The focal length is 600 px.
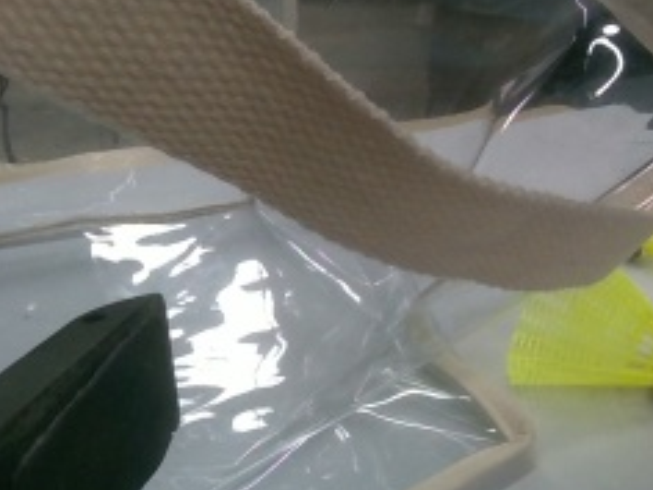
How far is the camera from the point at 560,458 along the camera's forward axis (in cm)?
19.5

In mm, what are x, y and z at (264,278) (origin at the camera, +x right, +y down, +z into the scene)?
(-28, 16, 289)

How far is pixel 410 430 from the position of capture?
0.665ft

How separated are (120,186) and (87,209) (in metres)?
0.033

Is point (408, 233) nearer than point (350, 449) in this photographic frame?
Yes

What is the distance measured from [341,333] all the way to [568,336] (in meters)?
0.092

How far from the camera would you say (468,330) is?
261 millimetres

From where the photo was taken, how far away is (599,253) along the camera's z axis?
4.93 inches

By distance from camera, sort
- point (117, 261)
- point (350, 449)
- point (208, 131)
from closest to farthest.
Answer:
1. point (208, 131)
2. point (350, 449)
3. point (117, 261)

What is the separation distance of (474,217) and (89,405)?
0.059 meters

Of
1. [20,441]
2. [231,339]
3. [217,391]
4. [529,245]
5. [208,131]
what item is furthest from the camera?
[231,339]

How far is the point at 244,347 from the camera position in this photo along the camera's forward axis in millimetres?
242

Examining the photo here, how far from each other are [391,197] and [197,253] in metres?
0.231

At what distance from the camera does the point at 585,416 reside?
0.701 ft

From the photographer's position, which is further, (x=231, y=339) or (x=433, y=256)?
(x=231, y=339)

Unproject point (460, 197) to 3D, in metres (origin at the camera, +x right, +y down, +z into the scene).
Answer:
(0.020, -0.007, 0.088)

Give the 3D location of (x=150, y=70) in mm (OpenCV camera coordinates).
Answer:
(-22, -22, 81)

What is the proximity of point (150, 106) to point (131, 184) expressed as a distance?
309 millimetres

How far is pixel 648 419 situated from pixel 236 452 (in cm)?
15.3

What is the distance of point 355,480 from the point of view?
0.604 ft

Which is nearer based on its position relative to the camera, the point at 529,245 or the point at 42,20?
the point at 42,20

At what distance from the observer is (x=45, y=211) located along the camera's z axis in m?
0.343

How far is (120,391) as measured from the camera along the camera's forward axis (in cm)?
7.4
